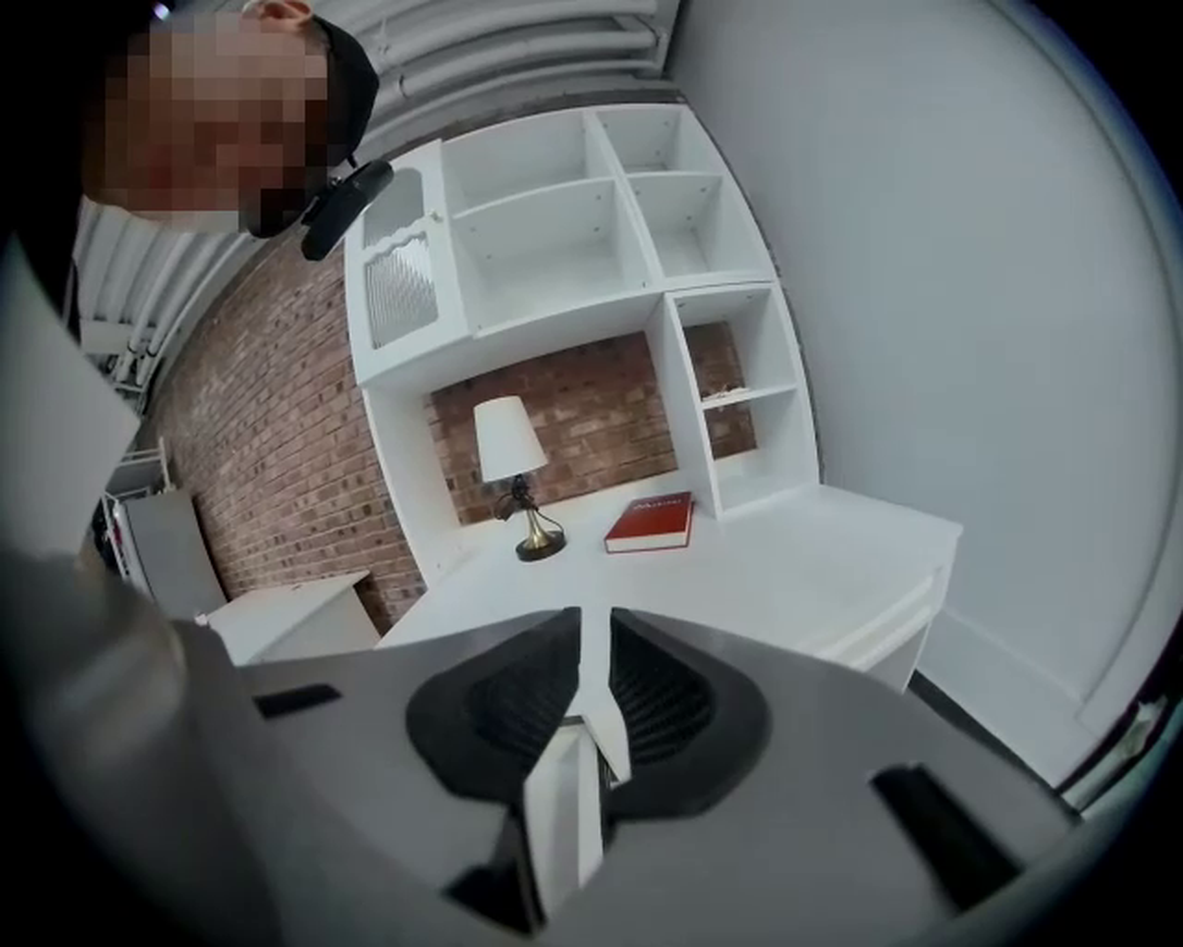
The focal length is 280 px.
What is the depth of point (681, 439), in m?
0.712
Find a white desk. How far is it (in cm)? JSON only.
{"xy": [814, 555], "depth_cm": 36.4}
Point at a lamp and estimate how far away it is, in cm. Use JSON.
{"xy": [505, 439], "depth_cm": 59.1}
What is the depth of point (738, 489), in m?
0.702
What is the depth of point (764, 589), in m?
0.340
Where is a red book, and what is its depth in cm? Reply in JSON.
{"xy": [651, 522], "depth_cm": 60.3}
